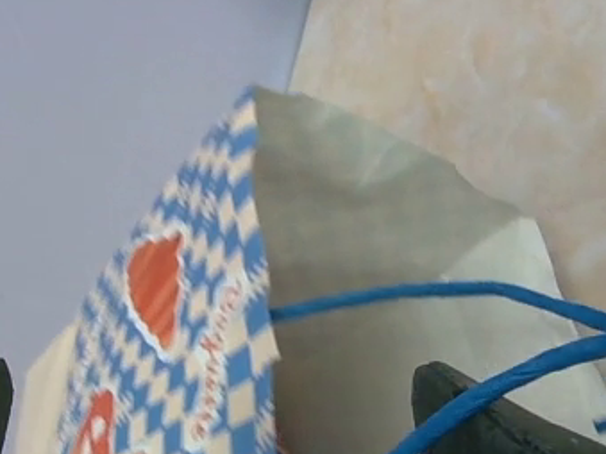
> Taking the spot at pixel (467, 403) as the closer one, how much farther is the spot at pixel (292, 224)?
The spot at pixel (292, 224) is 19.7 cm farther back.
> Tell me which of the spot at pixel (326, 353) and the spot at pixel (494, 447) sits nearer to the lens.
That's the spot at pixel (494, 447).
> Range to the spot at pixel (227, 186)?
About 24.3 cm.
